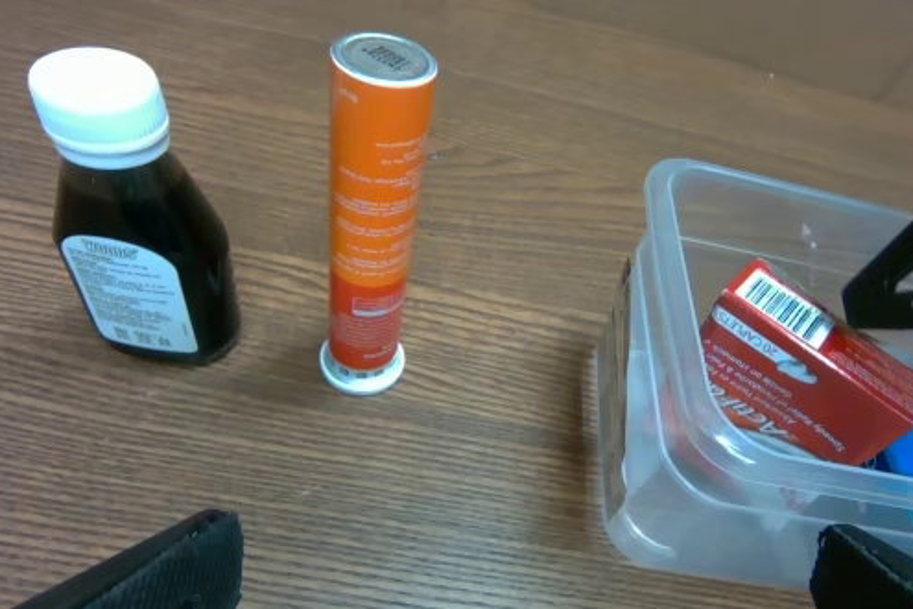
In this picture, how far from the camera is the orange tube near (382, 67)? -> About 15.0cm.
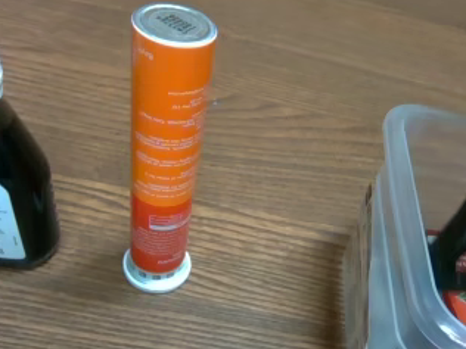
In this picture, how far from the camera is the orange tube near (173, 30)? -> About 15.2cm.
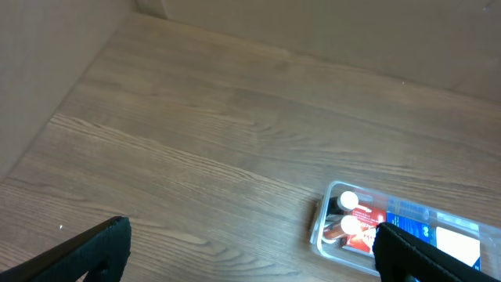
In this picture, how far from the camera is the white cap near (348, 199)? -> About 42.3cm.
